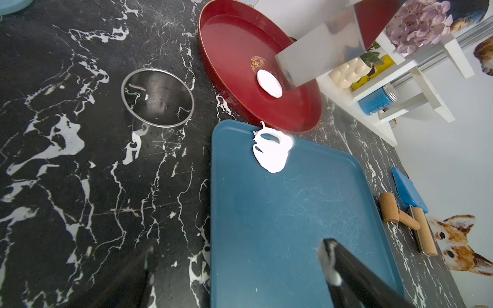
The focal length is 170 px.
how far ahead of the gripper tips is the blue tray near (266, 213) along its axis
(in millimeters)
around 110mm
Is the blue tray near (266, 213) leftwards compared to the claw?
nope
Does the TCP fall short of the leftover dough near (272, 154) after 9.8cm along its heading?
yep
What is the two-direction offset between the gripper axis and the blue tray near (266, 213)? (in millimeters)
35mm right, then 90mm down
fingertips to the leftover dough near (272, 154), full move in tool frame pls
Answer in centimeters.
5.0cm right, then 4.2cm down, then 18.1cm forward
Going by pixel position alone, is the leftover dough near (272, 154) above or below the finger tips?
above
